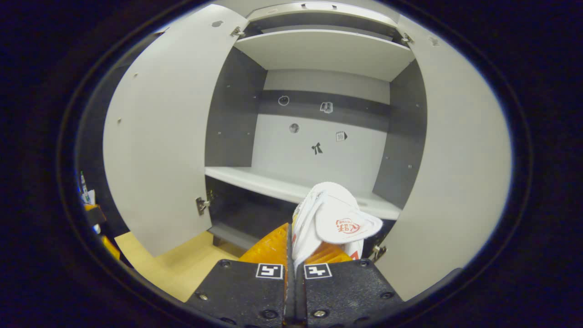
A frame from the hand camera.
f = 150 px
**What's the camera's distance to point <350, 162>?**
about 484 mm

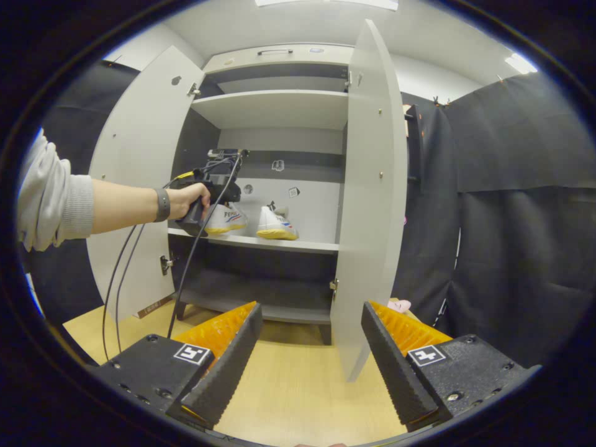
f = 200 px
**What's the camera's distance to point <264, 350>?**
about 413 mm

